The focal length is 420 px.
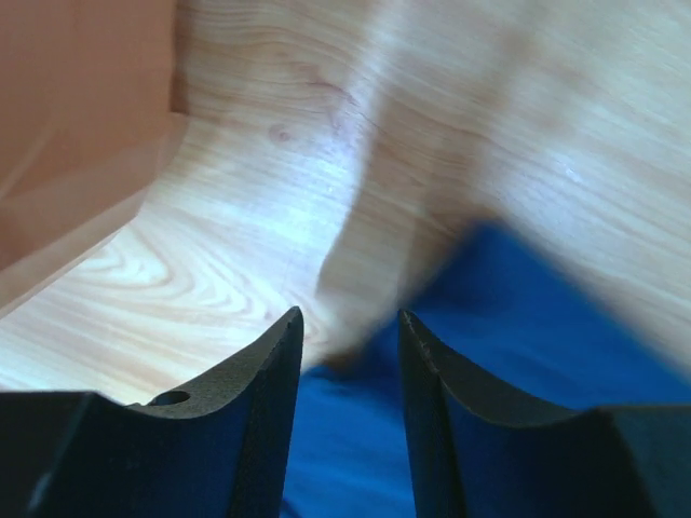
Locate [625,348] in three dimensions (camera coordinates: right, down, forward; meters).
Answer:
(0.095, 0.030, 0.145)

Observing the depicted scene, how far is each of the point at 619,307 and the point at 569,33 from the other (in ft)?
0.284

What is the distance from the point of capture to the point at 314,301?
0.163m

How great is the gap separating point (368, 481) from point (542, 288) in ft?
0.432

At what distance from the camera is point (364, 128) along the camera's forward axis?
5.09 inches

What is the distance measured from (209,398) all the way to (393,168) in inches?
3.50

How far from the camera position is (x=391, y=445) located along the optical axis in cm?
19.2

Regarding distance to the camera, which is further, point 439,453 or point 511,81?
point 511,81

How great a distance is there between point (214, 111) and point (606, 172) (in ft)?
0.399

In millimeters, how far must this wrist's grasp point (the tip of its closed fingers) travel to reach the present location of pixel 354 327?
17

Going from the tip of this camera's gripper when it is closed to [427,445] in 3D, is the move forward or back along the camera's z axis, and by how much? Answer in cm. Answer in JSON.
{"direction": "back", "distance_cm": 6.1}

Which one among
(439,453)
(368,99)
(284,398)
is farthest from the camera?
(368,99)

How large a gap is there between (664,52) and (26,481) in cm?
14.4

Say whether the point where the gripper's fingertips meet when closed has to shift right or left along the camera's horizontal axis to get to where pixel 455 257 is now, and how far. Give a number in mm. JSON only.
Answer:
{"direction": "right", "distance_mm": 36}

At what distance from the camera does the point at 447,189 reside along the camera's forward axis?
133 millimetres

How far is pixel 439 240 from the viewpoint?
5.55 inches

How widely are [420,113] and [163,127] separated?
83mm

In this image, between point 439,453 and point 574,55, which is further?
point 574,55

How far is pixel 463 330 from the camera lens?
15.5 cm

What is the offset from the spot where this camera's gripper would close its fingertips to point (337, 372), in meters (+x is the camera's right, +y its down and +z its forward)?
(-0.005, 0.027, 0.030)

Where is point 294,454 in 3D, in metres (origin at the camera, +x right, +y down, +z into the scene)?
(-0.029, 0.096, 0.208)

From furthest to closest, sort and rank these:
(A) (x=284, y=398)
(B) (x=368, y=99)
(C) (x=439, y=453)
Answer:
1. (B) (x=368, y=99)
2. (A) (x=284, y=398)
3. (C) (x=439, y=453)

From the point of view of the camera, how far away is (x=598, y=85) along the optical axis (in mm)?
111

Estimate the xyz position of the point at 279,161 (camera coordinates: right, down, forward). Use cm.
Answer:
(-2.4, -3.3, 14.0)

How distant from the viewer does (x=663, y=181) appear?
0.389 feet

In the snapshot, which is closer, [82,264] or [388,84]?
[388,84]

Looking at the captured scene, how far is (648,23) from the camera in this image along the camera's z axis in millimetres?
103
